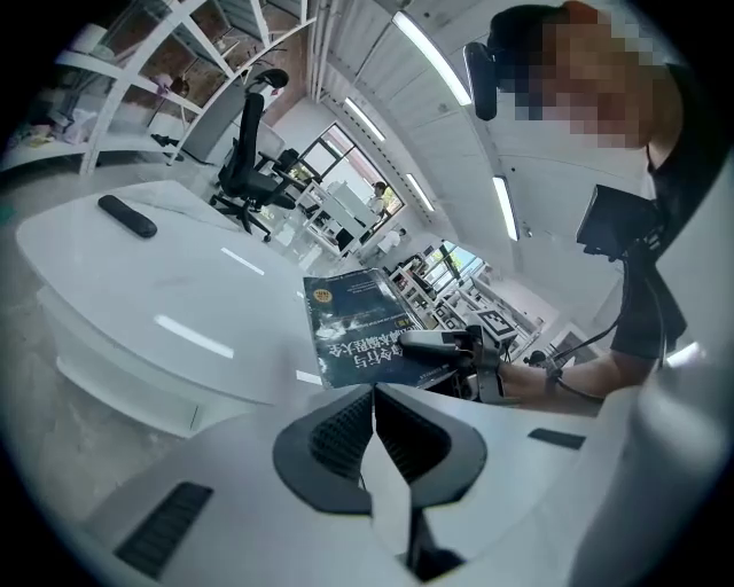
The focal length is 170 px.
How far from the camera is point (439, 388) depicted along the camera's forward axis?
21.4cm

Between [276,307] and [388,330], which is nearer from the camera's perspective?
[388,330]

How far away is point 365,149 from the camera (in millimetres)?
4060

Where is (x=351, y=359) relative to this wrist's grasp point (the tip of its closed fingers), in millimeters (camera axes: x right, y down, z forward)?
(-31, 30, 107)

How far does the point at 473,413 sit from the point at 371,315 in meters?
0.206

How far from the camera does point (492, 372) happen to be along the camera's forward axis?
0.185 m

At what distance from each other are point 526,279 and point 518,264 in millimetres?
442

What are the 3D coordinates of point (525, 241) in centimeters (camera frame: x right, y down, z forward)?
(311.4, -108.0, 268.1)

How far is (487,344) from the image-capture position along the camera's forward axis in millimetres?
195

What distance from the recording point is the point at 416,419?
0.241 feet

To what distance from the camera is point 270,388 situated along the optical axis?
0.833 ft

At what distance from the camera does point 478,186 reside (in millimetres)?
2703

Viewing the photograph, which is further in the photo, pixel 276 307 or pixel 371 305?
pixel 276 307

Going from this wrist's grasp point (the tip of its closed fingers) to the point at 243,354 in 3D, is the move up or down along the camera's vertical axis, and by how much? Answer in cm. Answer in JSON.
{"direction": "down", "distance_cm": 5.0}

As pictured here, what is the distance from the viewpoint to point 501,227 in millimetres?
3001

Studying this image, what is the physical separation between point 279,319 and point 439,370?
35.4 centimetres

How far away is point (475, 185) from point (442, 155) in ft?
2.949

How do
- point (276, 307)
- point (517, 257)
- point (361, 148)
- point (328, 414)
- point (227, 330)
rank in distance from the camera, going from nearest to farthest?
point (328, 414)
point (227, 330)
point (276, 307)
point (517, 257)
point (361, 148)

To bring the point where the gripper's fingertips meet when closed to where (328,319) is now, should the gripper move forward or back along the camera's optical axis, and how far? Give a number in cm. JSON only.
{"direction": "forward", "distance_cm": 15.6}

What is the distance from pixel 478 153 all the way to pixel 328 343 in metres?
3.521

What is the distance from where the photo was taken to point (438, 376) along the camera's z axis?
199 mm

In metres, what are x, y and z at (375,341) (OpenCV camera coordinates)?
(0.008, 0.064, 0.237)

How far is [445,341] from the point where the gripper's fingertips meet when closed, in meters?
0.138

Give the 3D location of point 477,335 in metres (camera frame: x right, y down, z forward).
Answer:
(0.149, 0.056, 0.214)

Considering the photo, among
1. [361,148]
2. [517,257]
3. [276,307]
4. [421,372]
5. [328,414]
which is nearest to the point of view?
[328,414]

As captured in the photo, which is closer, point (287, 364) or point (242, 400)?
point (242, 400)

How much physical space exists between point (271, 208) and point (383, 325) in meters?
2.273
